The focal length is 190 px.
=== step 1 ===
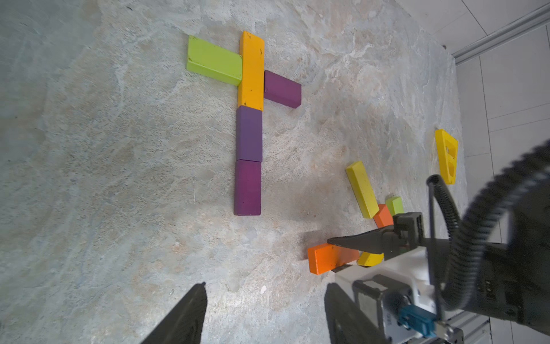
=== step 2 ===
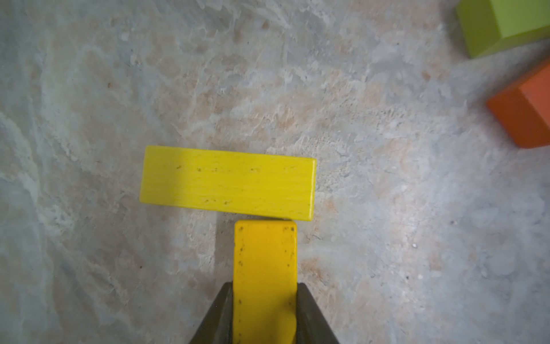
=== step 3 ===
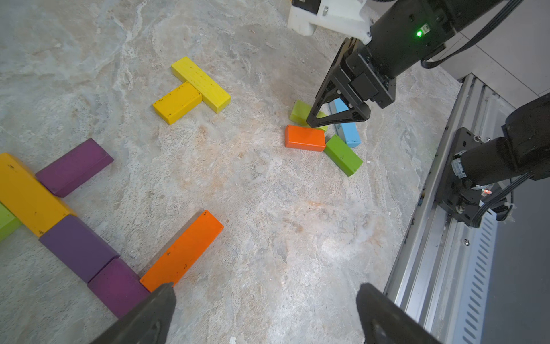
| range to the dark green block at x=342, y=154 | 11.4 inches |
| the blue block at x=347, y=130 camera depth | 12.1 inches |
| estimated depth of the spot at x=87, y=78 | 9.7 inches |
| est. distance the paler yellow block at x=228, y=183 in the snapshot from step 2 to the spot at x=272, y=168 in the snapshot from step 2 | 0.8 inches |
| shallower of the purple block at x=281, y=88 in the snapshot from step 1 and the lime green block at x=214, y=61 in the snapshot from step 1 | the lime green block |
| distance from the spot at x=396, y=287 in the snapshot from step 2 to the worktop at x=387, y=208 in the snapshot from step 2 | 1.5 inches |
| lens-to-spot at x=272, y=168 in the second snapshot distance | 3.5 inches |
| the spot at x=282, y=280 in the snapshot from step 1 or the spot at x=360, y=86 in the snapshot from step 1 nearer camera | the spot at x=282, y=280 in the snapshot from step 1 |
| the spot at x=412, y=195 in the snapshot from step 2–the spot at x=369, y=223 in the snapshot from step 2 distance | 1.0 inches |
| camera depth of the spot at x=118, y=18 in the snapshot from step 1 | 7.2 inches |
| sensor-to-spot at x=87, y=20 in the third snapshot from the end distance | 6.7 inches |
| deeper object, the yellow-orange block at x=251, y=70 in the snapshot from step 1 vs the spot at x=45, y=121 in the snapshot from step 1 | the yellow-orange block at x=251, y=70 in the snapshot from step 1 |
